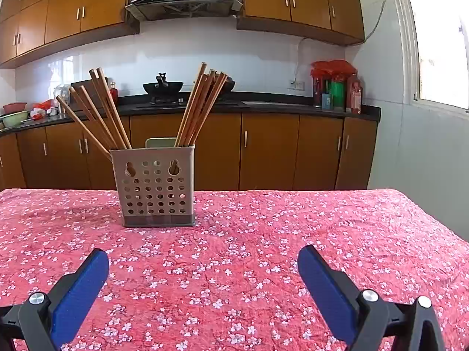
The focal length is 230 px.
Question: When adding a border on one side to centre the beige perforated utensil holder at <153, 177>, which side is left without a border, left or right?
Answer: right

Question: If you faced the camera, which of your ears, right or left, would be nearer to the beige perforated utensil holder at <153, 177>?
Answer: right

